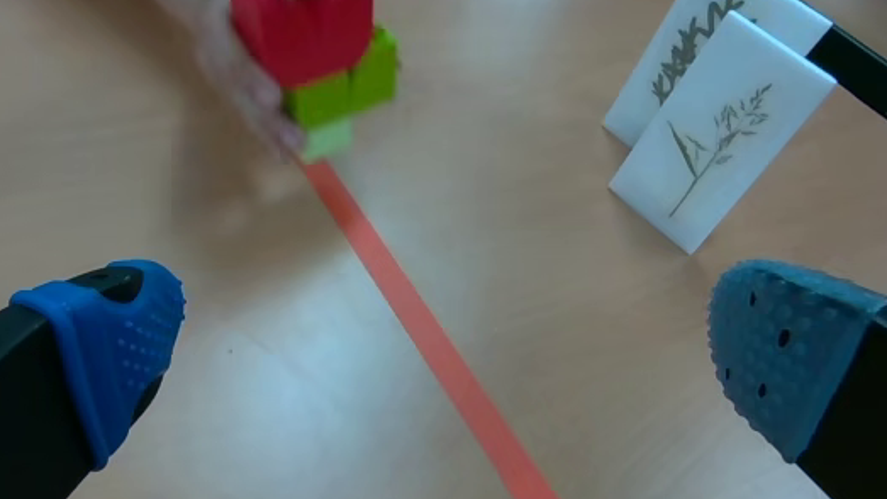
<question>If the small card at (x=748, y=92) should be pushed away from the green brick at (x=326, y=140), do the fingers go on its right or left side in the camera image?</question>
<answer>left</answer>
<question>To hold on to the small card at (x=748, y=92) for as long as possible while panning, which way should the camera go, right or left?</question>
<answer>right</answer>
